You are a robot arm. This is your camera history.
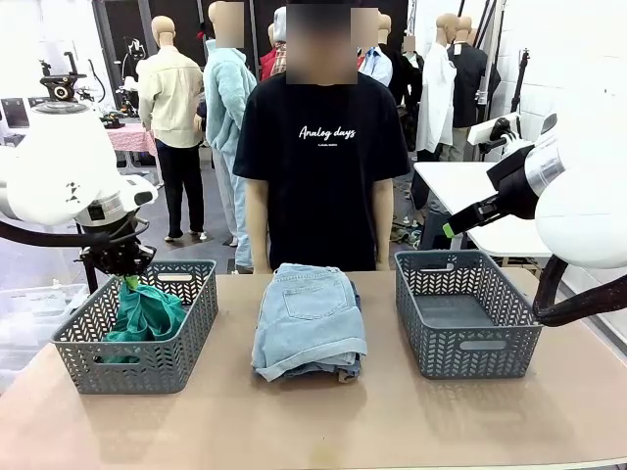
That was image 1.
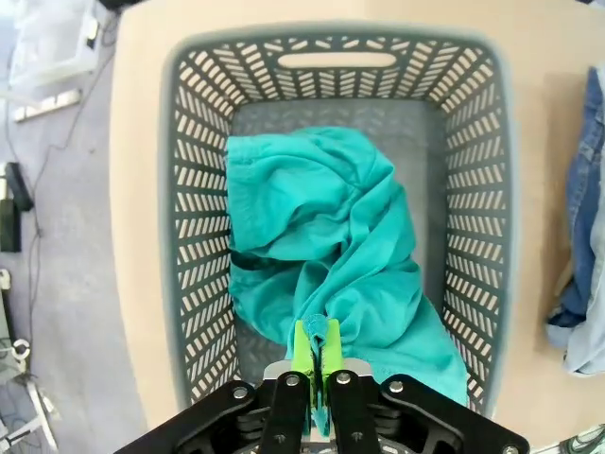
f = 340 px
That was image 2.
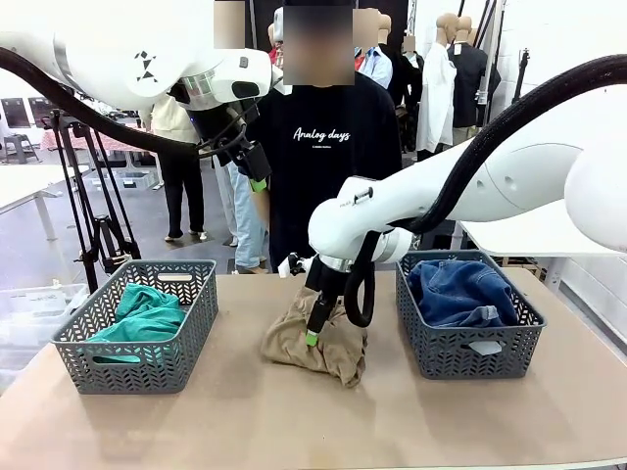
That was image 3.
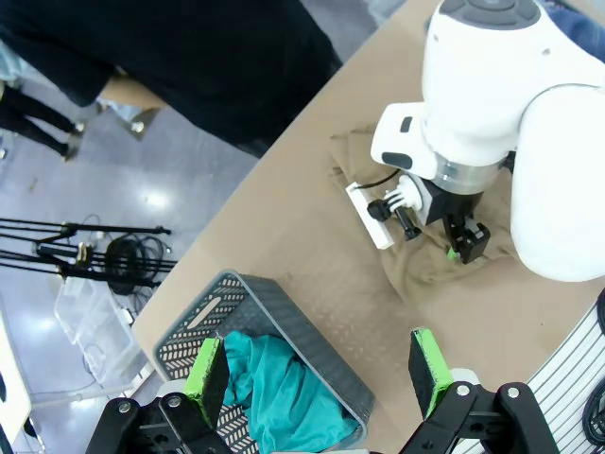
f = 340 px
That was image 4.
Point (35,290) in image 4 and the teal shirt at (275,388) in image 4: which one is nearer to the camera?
the teal shirt at (275,388) in image 4
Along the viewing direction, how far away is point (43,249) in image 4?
approx. 102.0 cm
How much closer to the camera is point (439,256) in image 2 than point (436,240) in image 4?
14.6 cm
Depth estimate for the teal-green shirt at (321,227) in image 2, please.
approx. 23.6 cm
